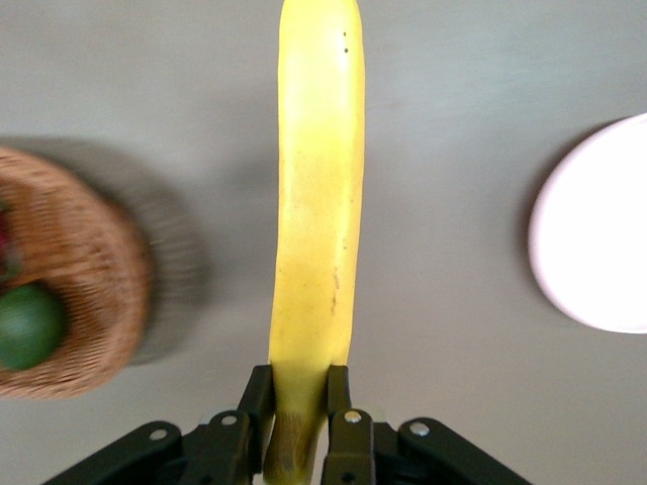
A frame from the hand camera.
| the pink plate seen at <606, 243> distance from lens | 35.5 centimetres |
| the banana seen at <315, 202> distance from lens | 15.0 centimetres |
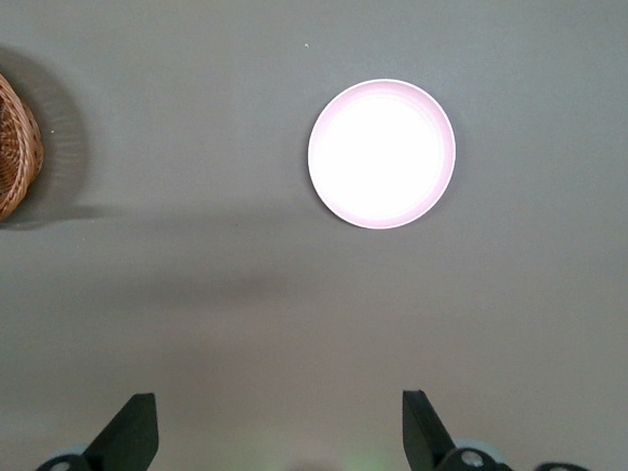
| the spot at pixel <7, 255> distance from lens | 61.8 centimetres |
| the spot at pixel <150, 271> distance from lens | 62.2 centimetres |
